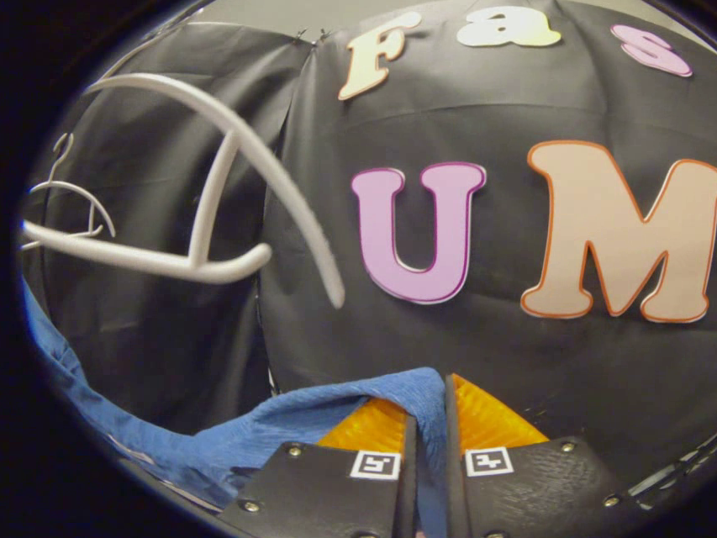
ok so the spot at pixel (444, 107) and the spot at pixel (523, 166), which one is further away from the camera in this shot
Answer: The spot at pixel (444, 107)
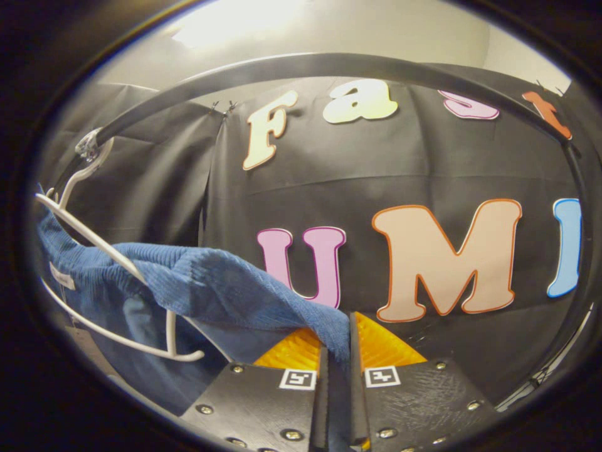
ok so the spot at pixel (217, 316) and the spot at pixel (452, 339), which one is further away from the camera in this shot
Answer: The spot at pixel (452, 339)
